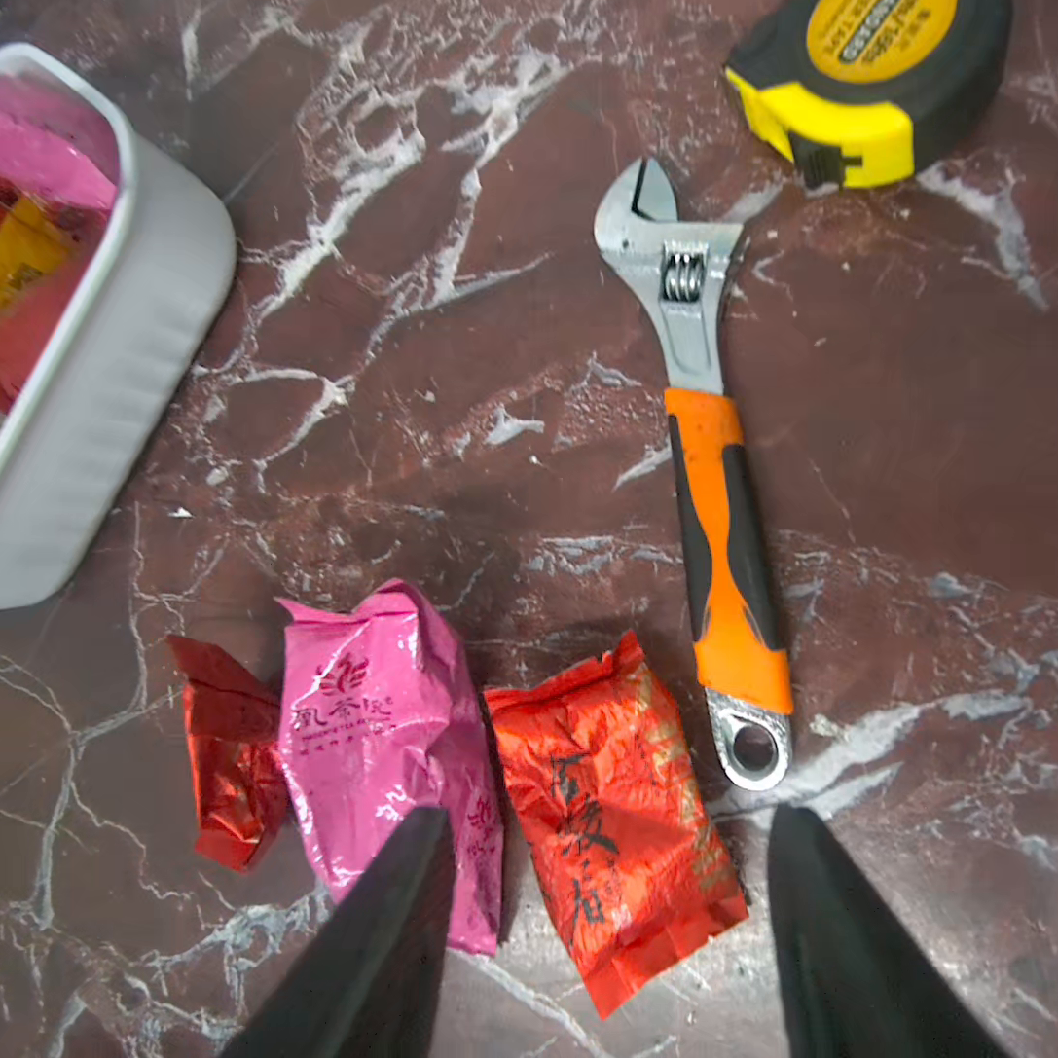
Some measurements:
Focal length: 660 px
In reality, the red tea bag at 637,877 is 0.055 meters wide.
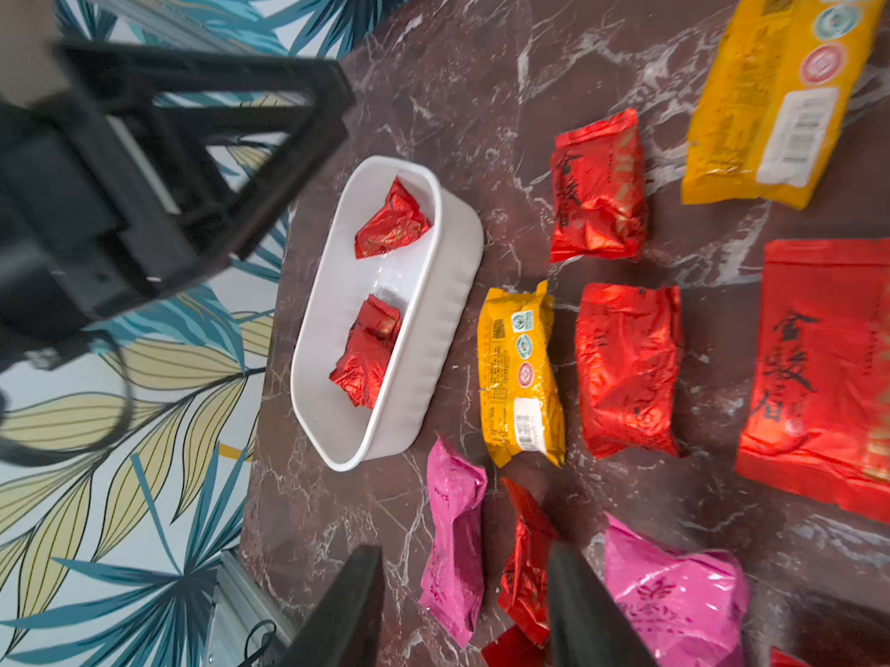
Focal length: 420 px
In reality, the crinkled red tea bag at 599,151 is 0.052 meters wide.
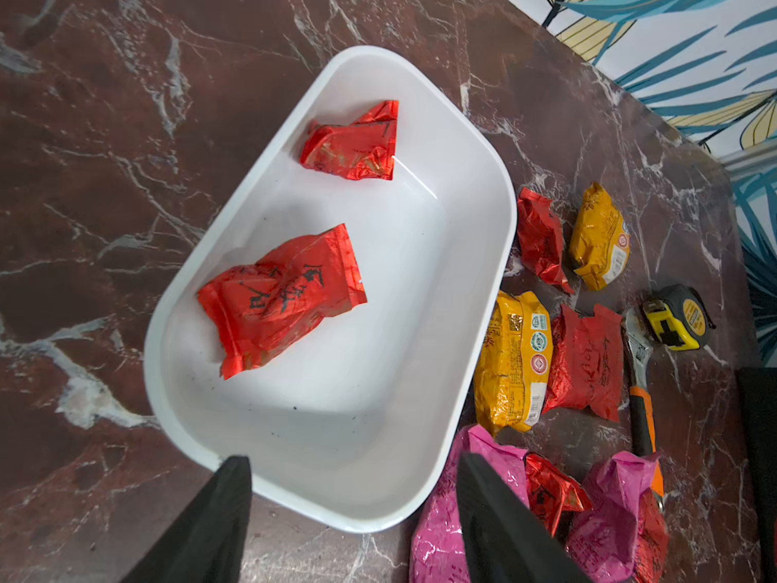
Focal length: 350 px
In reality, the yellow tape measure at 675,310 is 0.072 meters wide.
